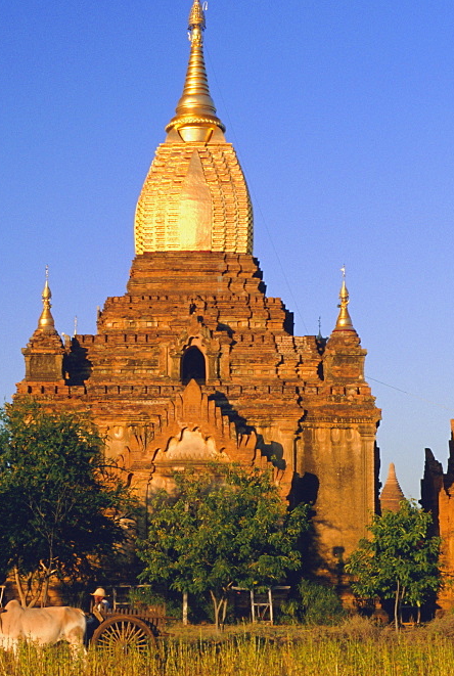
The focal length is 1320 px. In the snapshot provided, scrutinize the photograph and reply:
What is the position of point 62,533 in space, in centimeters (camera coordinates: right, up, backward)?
(-374, -445, -2987)

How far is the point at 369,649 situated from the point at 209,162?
29393mm

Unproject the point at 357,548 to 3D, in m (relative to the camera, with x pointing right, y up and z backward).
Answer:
(3.58, -5.77, -36.17)

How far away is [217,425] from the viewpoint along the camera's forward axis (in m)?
35.3

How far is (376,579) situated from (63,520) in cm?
856

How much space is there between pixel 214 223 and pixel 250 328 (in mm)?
5256

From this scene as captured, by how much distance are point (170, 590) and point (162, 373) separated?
1029cm

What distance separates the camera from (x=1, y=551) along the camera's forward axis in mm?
29020

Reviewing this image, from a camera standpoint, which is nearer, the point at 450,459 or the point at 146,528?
the point at 146,528

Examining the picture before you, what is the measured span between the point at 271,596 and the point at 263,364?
37.2 ft

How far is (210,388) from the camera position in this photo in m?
38.9

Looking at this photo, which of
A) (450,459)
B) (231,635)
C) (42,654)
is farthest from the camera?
(450,459)

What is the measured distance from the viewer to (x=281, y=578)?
1225 inches

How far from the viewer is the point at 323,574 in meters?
36.2

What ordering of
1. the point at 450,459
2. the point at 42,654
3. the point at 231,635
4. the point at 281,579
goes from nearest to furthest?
1. the point at 42,654
2. the point at 231,635
3. the point at 281,579
4. the point at 450,459

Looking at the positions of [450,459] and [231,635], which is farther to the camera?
[450,459]

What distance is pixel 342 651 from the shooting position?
21.7 m

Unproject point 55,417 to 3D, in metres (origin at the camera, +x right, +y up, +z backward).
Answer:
(-4.29, -2.00, -32.95)

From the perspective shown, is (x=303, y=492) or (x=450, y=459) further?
(x=450, y=459)

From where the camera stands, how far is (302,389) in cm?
3963

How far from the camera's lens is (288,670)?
59.7 ft

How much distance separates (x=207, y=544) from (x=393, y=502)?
13783 mm

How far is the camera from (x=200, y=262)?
148 feet
